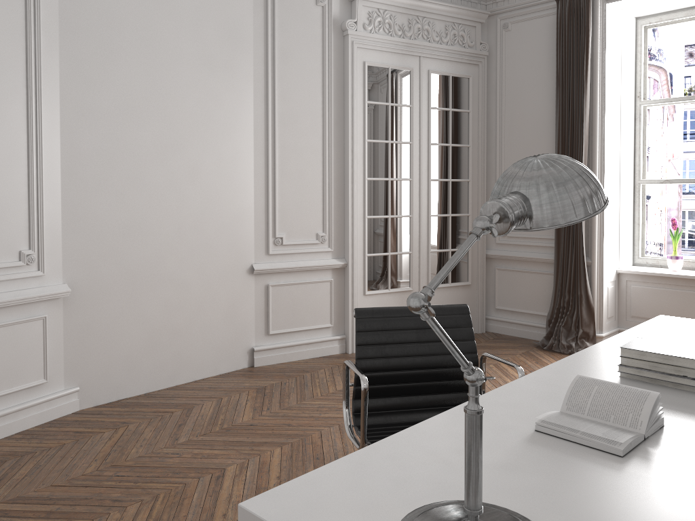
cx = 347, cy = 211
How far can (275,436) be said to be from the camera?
3.39 m

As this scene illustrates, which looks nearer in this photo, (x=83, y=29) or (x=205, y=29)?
(x=83, y=29)

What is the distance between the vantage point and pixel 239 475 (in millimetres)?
2917

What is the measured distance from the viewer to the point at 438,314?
7.83 ft

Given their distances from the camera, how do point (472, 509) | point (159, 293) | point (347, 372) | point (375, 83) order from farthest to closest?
point (375, 83) > point (159, 293) > point (347, 372) > point (472, 509)

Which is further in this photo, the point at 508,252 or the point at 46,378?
the point at 508,252

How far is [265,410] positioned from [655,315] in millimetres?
3544

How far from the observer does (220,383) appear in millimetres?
4345

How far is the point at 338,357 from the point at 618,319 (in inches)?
102

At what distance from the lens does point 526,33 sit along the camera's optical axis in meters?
5.67

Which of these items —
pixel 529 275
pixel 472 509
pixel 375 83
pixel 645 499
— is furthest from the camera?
pixel 529 275

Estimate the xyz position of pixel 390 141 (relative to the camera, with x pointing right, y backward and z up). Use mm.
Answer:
(383, -5329, 625)

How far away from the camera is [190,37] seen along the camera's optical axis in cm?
433

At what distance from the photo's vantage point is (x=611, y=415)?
5.18ft

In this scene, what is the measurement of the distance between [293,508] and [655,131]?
8.22m

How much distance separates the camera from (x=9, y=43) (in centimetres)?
341

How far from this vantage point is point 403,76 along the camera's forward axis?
5401mm

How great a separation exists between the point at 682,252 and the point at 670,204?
2.14 ft

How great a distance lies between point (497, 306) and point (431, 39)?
8.70 feet

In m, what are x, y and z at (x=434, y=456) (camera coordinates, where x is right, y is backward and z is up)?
(0.21, -1.41, -0.58)

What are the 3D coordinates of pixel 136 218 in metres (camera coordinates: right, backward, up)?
(-1.43, -4.06, -0.04)

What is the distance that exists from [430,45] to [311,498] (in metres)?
4.84
